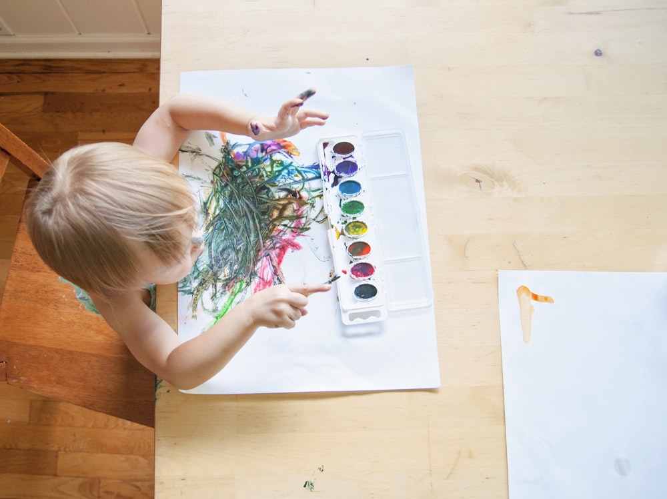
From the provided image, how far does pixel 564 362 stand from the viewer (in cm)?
65

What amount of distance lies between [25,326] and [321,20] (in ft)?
2.07

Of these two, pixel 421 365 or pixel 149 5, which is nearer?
pixel 421 365

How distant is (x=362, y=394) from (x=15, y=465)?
3.17ft

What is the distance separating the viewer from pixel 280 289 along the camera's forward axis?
0.61 m

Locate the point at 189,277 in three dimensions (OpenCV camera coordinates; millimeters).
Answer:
(-195, 38, 660)

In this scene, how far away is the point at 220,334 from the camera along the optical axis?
60 cm

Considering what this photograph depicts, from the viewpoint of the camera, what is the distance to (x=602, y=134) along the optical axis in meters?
0.70

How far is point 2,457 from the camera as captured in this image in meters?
1.13

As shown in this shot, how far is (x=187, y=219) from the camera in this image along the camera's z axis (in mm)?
559

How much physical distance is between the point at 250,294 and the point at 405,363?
0.23m

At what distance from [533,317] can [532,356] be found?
5 cm

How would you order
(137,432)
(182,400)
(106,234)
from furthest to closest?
1. (137,432)
2. (182,400)
3. (106,234)

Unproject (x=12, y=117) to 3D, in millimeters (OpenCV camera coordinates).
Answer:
(-831, -342, 1265)

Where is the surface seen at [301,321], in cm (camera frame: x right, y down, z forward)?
(-4, 10, 65)

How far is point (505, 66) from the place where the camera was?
712 millimetres

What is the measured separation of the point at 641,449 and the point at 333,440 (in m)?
0.40

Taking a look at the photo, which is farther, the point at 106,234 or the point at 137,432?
the point at 137,432

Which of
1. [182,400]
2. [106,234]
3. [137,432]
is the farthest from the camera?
[137,432]

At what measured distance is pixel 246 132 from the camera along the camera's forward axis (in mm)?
671

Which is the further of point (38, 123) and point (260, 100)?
point (38, 123)

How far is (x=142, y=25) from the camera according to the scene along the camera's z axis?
4.04 feet

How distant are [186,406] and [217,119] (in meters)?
0.38
